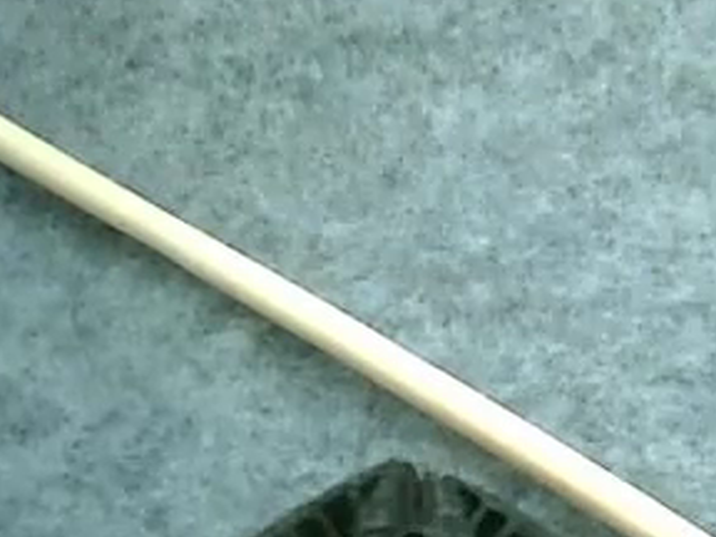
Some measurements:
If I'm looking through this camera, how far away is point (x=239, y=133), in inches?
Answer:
It's 6.6 inches away.
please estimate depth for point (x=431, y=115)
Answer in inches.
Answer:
Somewhere near 6.4 inches.
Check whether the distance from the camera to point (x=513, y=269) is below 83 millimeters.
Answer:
Nope.
